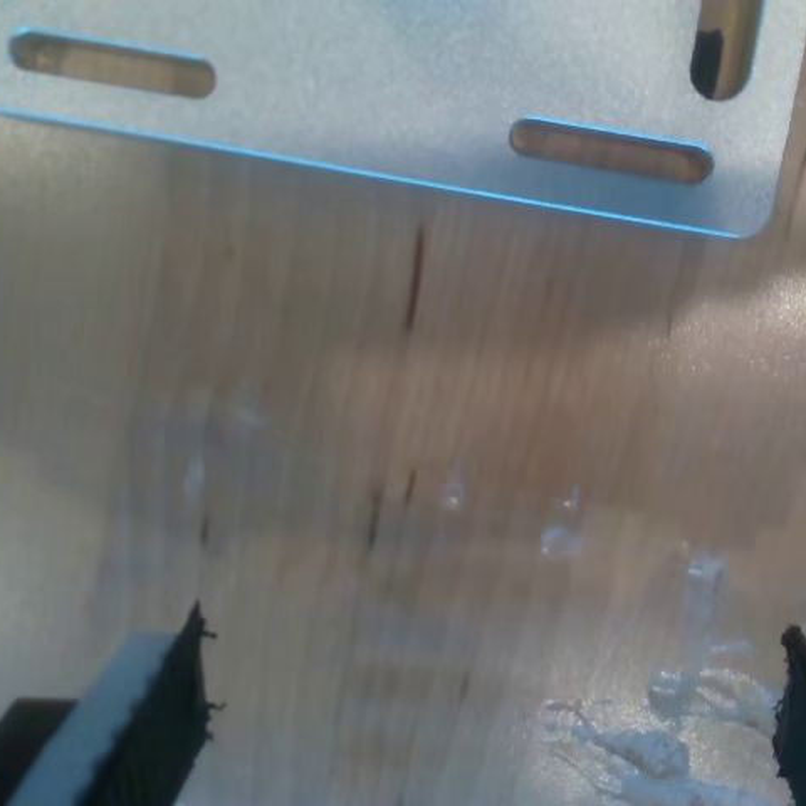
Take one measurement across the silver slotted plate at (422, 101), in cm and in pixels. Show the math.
Physical span ~ 11.4 cm
Edge pixels: (42, 117), (790, 117)
Apparent span = 790 - 42 = 748 px
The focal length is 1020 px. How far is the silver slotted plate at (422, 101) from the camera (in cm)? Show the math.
Distance from the camera = focal length * physical span / apparent span = 1020 * 11.4 / 748 = 15.5 cm
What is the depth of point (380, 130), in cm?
15.7
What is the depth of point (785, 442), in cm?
16.8
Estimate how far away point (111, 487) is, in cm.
16.9
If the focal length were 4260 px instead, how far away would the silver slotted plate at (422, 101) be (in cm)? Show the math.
Distance from the camera = focal length * physical span / apparent span = 4260 * 11.4 / 748 = 64.9 cm
